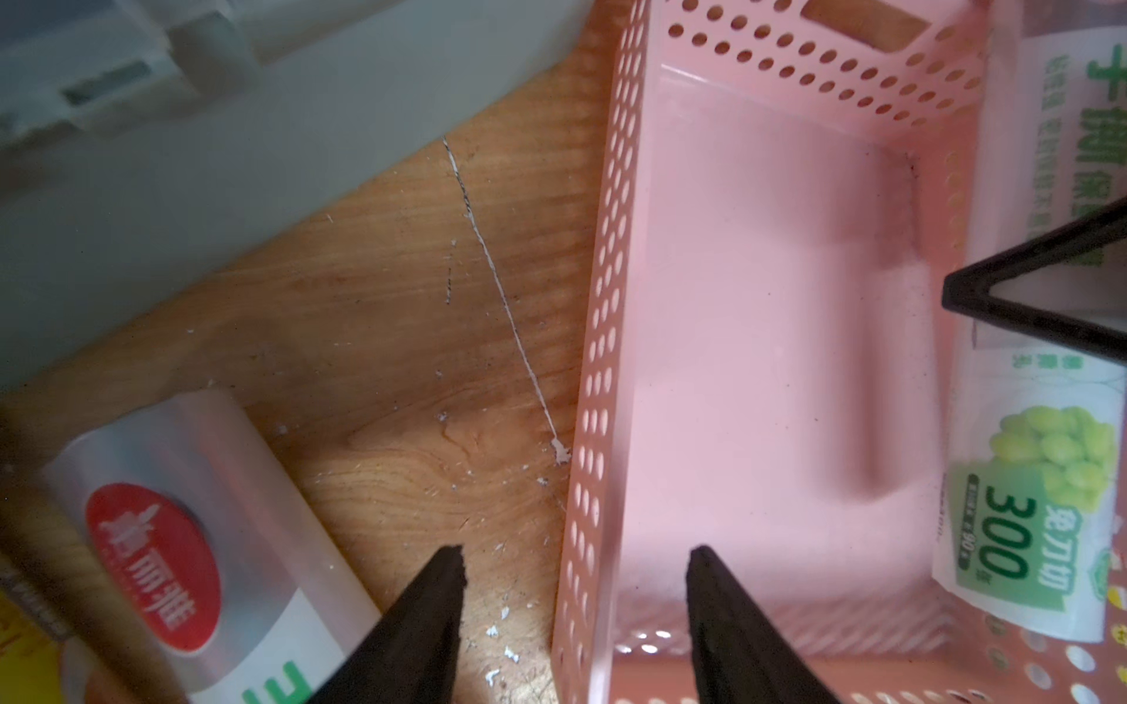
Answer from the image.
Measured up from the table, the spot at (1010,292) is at 9 centimeters.
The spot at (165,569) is 4 centimeters above the table.
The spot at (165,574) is 4 centimeters above the table.
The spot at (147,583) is 4 centimeters above the table.
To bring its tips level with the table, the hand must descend 9 centimeters.
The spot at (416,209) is 0 centimeters above the table.
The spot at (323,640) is 4 centimeters above the table.
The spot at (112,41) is 11 centimeters above the table.
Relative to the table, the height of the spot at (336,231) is 0 centimeters.
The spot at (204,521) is 4 centimeters above the table.
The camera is 19 centimeters above the table.
